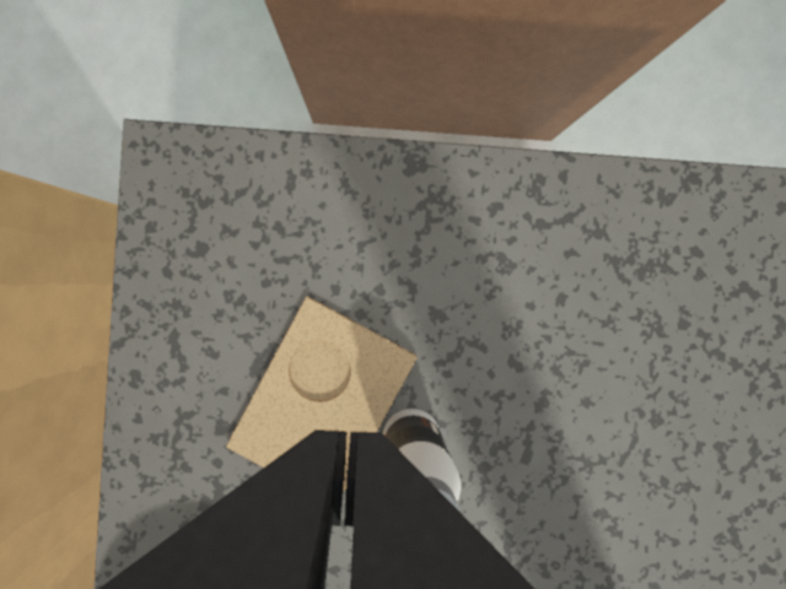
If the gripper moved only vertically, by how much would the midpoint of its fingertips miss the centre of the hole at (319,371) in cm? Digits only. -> 3.5
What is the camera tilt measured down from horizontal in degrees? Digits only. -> 87
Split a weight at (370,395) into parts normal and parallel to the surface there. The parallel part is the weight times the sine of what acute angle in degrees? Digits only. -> 0
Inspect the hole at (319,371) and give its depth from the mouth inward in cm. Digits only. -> 0.6
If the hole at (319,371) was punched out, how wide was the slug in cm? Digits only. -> 4.6
